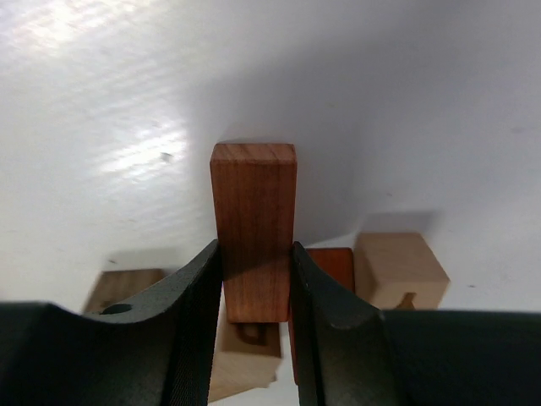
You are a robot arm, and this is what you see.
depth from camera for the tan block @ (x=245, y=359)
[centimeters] 15.5cm
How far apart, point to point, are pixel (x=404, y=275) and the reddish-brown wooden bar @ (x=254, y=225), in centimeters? 6.1cm
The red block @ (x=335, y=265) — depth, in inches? 5.9in
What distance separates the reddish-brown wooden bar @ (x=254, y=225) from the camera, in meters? 0.126m
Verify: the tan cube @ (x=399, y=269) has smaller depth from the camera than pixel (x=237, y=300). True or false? true
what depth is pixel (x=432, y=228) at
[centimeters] 14.9cm
